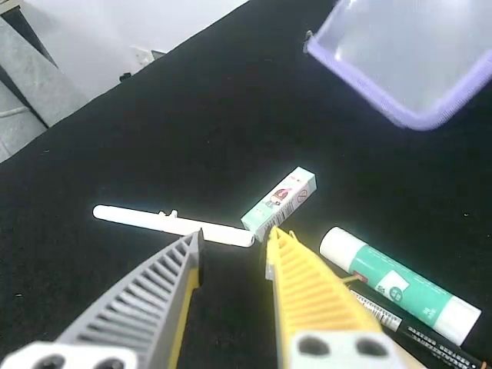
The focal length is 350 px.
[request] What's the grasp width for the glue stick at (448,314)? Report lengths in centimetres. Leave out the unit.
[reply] 2.0
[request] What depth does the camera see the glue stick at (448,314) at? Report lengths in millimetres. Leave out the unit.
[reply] 169
